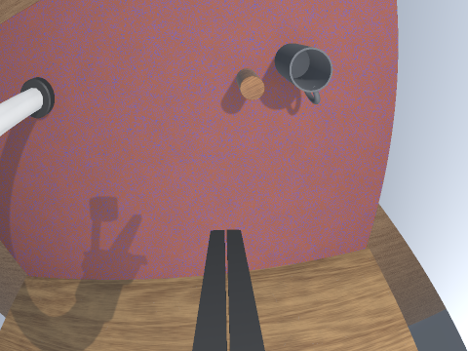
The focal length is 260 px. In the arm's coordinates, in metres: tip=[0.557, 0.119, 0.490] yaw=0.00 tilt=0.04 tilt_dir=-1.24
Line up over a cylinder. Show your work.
Cylinder: pixel (250, 84)
Where the gripper would land: (218, 76)
Error right in the image: about 0.048 m
Error up in the image: about 0.001 m
Image right, in the arm's axes = (cos(yaw), sin(yaw)) = (cos(0.00), sin(0.00)) = (1.000, 0.000)
Image up, in the arm's axes = (-sin(yaw), cos(yaw)) = (0.000, 1.000)
Move = error right * image right + error up * image up = 0.048 * (1.000, 0.000) + 0.001 * (0.000, 1.000) = (0.048, 0.001) m
New position = tip + move = (0.557, 0.119) + (0.048, 0.001) = (0.605, 0.120) m
Distance to move = sqrt(0.048^2 + 0.001^2) = 0.048 m
Lined up before moving (within 0.02 m)? 0.048 >= 0.02, so no
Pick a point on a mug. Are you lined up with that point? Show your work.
Mug: pixel (304, 68)
Where the gripper would land: (218, 76)
Error right in the image: about 0.163 m
Error up in the image: about 0.017 m
Image right, in the arm's axes = (cos(yaw), sin(yaw)) = (cos(0.00), sin(0.00)) = (1.000, 0.000)
Image up, in the arm's axes = (-sin(yaw), cos(yaw)) = (0.000, 1.000)
Move = error right * image right + error up * image up = 0.163 * (1.000, 0.000) + 0.017 * (0.000, 1.000) = (0.163, 0.017) m
New position = tip + move = (0.557, 0.119) + (0.163, 0.017) = (0.720, 0.136) m
Distance to move = sqrt(0.163^2 + 0.017^2) = 0.164 m
Lined up (within 0.02 m)? 0.164 >= 0.02, so no
